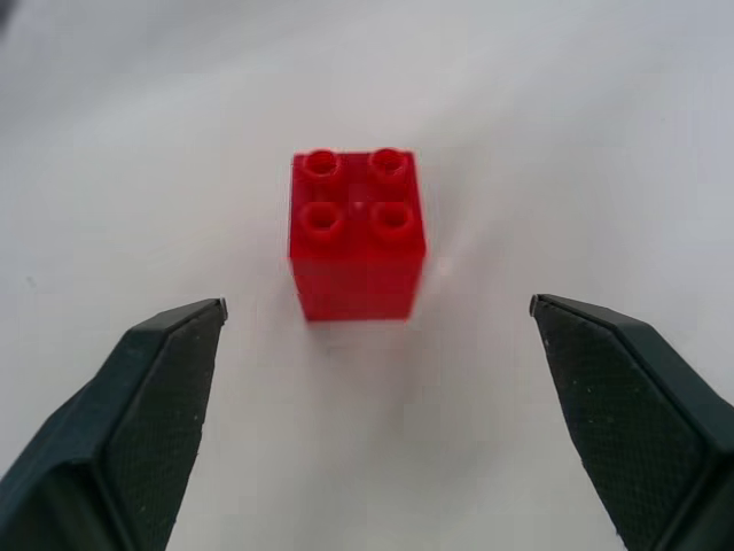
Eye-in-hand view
Input: Along whichever side is longest, how long is the red cube, in centimeters?
Output: 4.9 cm.
Input: i wonder if the red cube is wider than 2 cm
Output: Yes.
Input: what depth is the red cube at
(Unit: centimeters)
Output: 11.2 cm.
